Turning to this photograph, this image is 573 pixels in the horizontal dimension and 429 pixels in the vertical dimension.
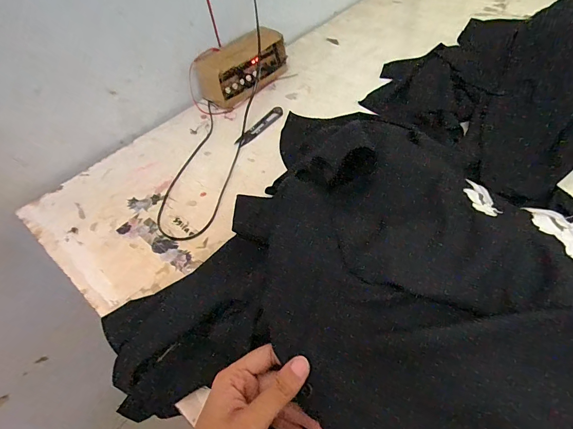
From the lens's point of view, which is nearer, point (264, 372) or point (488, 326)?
point (264, 372)

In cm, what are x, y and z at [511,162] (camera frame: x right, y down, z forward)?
(32.1, -7.4, 46.4)

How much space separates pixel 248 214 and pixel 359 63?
0.458m

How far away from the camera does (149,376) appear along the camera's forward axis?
0.385 m

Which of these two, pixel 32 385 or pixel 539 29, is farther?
pixel 32 385

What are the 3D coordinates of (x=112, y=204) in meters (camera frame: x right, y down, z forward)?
(-0.266, -0.016, 0.551)

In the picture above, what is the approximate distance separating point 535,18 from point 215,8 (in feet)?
1.864

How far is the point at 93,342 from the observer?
0.832 metres

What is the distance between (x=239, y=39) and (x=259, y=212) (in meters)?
0.406

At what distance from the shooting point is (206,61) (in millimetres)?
663

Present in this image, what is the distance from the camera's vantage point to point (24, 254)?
0.635 m

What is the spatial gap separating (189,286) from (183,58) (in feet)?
1.501

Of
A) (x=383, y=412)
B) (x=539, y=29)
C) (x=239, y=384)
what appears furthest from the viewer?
(x=539, y=29)

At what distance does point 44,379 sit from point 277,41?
870 mm

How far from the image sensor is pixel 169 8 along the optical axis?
0.608m

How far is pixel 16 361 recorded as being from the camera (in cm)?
71.5

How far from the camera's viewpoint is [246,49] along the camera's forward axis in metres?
0.691

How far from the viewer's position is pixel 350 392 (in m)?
0.331

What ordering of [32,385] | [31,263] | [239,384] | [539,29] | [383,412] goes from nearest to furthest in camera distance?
[239,384] < [383,412] < [539,29] < [31,263] < [32,385]

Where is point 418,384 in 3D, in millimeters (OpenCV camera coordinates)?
(132, 169, 331)

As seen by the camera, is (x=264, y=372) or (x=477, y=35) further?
(x=477, y=35)

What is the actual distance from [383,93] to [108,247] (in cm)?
53.2

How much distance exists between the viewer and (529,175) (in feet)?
1.478
